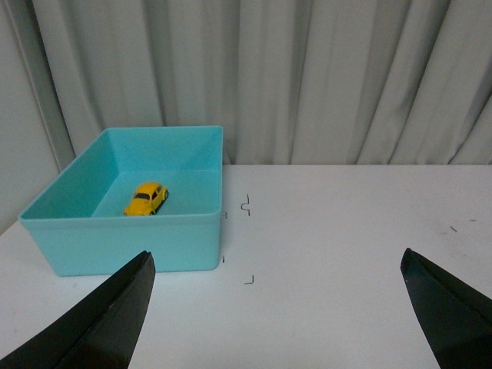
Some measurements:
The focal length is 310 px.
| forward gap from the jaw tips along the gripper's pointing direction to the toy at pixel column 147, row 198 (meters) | 0.349 |
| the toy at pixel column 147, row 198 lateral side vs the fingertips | left |
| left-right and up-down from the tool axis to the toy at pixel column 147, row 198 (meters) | 0.169 to the left, then 0.195 down |
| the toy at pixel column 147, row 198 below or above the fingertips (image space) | above |
